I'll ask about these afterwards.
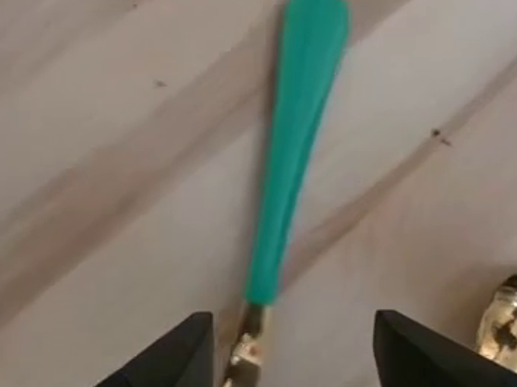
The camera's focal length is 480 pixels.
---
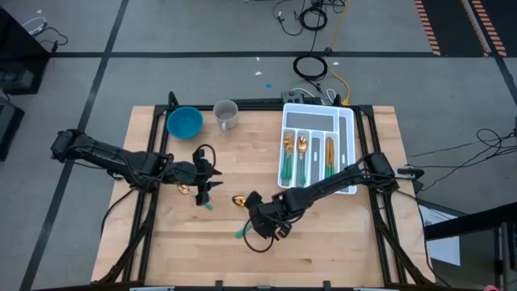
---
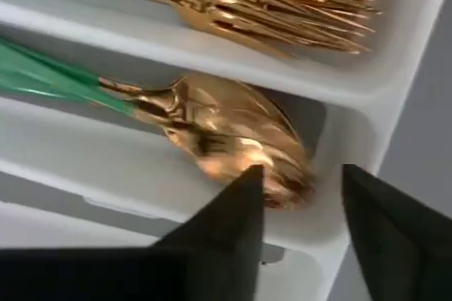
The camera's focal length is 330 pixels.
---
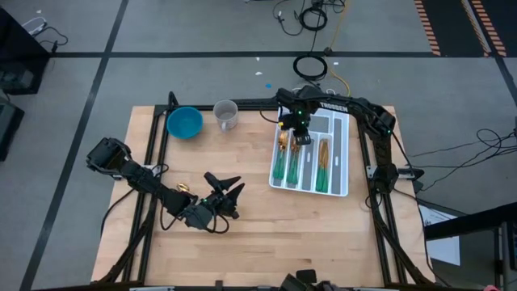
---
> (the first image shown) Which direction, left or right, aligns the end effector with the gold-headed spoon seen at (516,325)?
right
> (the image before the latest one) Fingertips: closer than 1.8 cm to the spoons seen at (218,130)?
no
